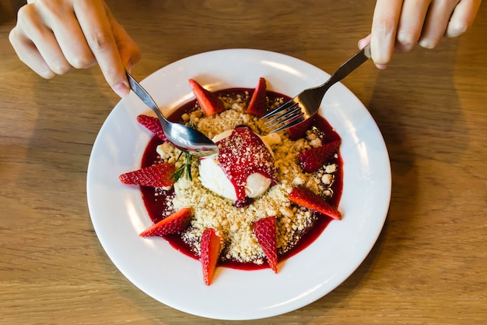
[request] Width of the dessert located at (242, 182) greater than 8 centimeters? (yes/no)
[reply] yes
[request] More than 55 centimeters wide: is that true of the white plate located at (232, 283)? (yes/no)
[reply] no
[request] To pick up the fresh strawberry located at (209, 253), how wide is it across? Reply in plain English.
[reply] Looks like 1.5 centimeters.
[request] Can you measure the dessert located at (242, 182) to the fresh strawberry located at (209, 253)? Reply in plain English.
[reply] Close to 6.9 centimeters.
[request] how long the fresh strawberry located at (209, 253) is? Reply in plain English.
[reply] Looks like 4.6 centimeters.
[request] If I'm looking through this camera, how far away is the metal fork located at (310, 97)? Reply in plain English.
[reply] Depth: 58.7 centimeters.
